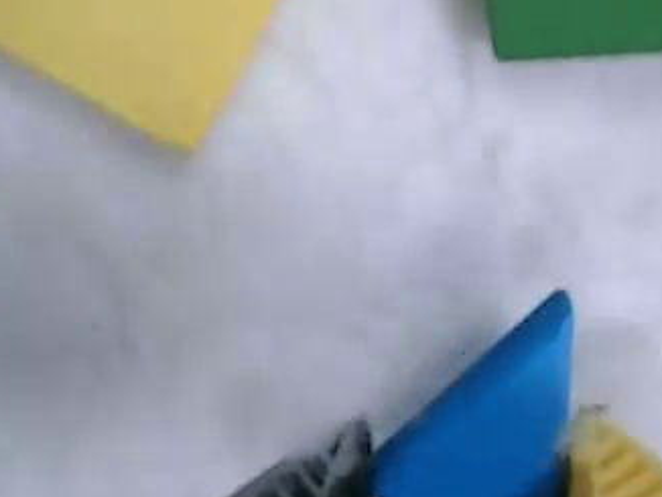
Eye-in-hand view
> At what distance from the camera does the small blue triangle at (494, 431) appear? Tell me briefly.
That's 11.0 centimetres.
> Find the depth of point (100, 224). Tell me briefly.
Maybe 11.7 centimetres.
> Measure how far the small blue triangle at (494, 431) and point (299, 282) are from each other. Tell me briefly.
3.1 centimetres
> please estimate depth for point (273, 353)
Tell me briefly.
It's about 12.4 centimetres away.
> I'd like the distance from the camera to point (33, 185). Tell me briefly.
Looks like 11.6 centimetres.
> Guess how far point (435, 353) is from the lens. Tell me briefly.
Its depth is about 12.2 centimetres.
> From where this photo was taken, how far away is point (384, 487)? Tell me briefly.
It's about 11.8 centimetres away.
